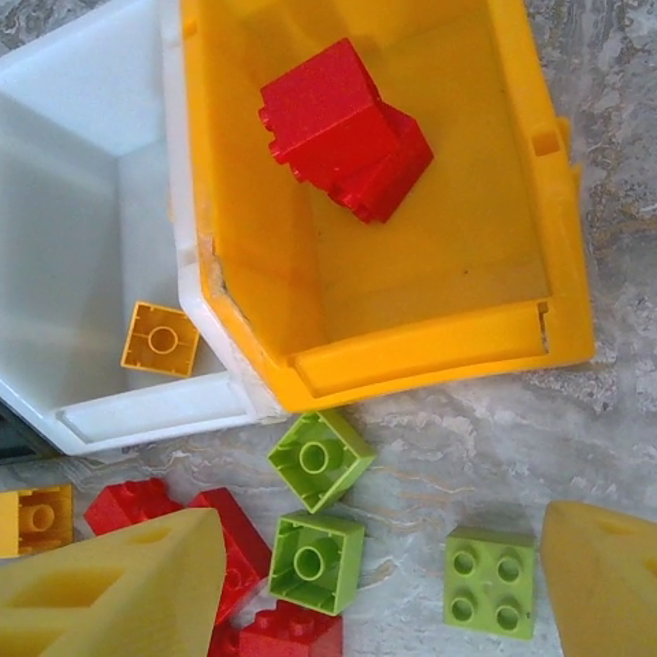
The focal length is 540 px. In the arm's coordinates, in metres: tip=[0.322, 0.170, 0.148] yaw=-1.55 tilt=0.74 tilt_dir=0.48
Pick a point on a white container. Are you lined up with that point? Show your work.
White container: pixel (69, 163)
Spot straight below the gripper: (507, 479)
Gap right in the image ≈ -0.209 m
Gap up in the image ≈ 0.162 m
Image right, in the arm's axes = (cos(yaw), sin(yaw)) = (cos(-1.55), sin(-1.55)) = (0.021, -1.000)
Image up, in the arm's axes = (-sin(yaw), cos(yaw)) = (1.000, 0.021)
Move = gap right × image right + gap up × image up = -0.209 × (0.021, -1.000) + 0.162 × (1.000, 0.021) = (0.158, 0.212) m
Target = tip + move = (0.322, 0.170) + (0.158, 0.212) = (0.480, 0.382) m
Length of the move = √(0.158² + 0.212²) = 0.264 m
Lined up (within 0.02 m)? 0.264 ≥ 0.02, so no
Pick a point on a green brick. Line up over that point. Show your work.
Green brick: pixel (489, 564)
Spot straight below the gripper: (507, 479)
Gap right in the image ≈ -0.006 m
Gap up in the image ≈ -0.028 m
Image right, in the arm's axes = (cos(yaw), sin(yaw)) = (cos(-1.55), sin(-1.55)) = (0.021, -1.000)
Image up, in the arm's axes = (-sin(yaw), cos(yaw)) = (1.000, 0.021)
Move = gap right × image right + gap up × image up = -0.006 × (0.021, -1.000) + (-0.028) × (1.000, 0.021) = (-0.028, 0.005) m
Target = tip + move = (0.322, 0.170) + (-0.028, 0.005) = (0.294, 0.175) m
Length of the move = √((-0.028)² + 0.005²) = 0.028 m
Lined up before the move (within 0.02 m)? 0.028 ≥ 0.02, so no
